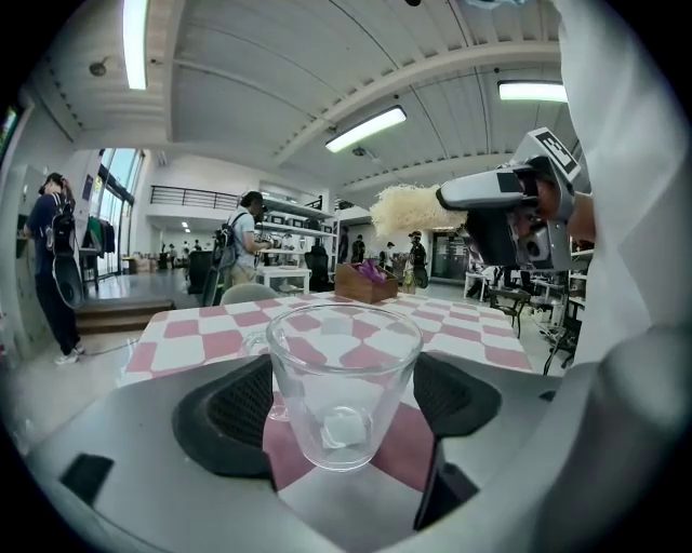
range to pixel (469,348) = 9.1 in.
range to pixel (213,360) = 6.3 in.
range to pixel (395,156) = 100.5 in.
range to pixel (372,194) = 176.9 in.
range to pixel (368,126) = 59.9 in.
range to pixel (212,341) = 7.8 in.
